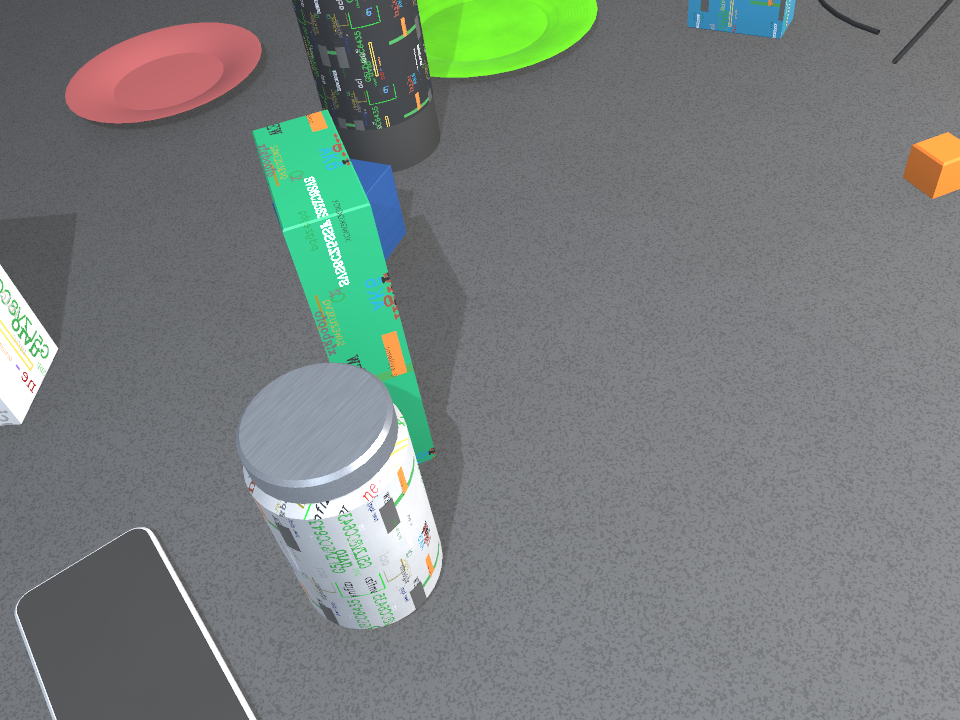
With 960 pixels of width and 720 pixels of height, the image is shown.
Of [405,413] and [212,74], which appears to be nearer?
[405,413]

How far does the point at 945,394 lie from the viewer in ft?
1.528

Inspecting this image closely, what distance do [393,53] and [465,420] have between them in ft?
0.934

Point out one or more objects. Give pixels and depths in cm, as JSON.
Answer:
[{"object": "plate", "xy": [499, 33], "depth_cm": 80.5}, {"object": "block", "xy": [935, 165], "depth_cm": 56.1}]

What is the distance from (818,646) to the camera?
38.1 centimetres

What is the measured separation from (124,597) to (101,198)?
15.41 inches

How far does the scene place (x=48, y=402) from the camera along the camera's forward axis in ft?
1.789

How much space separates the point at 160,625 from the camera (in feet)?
1.371

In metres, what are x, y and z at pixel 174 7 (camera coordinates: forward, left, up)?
(0.948, 0.338, 0.390)

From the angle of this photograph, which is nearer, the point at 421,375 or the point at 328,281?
the point at 328,281

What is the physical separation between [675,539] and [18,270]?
20.54 inches

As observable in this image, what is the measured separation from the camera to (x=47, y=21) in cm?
96.4

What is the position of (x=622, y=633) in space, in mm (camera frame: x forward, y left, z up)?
(396, -66, -126)

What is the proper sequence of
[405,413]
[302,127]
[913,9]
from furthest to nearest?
[913,9] → [405,413] → [302,127]

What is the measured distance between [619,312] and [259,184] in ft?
1.060

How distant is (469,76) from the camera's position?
73.6 cm

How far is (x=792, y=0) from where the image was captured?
0.741 meters

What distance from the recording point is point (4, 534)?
0.478 metres
